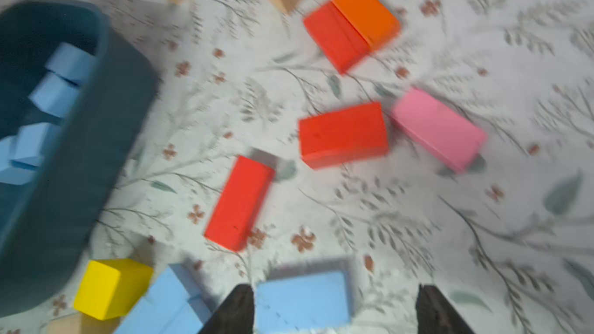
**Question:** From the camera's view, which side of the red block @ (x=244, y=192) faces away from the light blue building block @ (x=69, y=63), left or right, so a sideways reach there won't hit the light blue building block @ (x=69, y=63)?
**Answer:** right

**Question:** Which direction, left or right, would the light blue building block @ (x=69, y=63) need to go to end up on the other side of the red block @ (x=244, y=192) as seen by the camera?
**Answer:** right

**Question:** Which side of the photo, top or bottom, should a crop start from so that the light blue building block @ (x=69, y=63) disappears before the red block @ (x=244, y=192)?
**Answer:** top

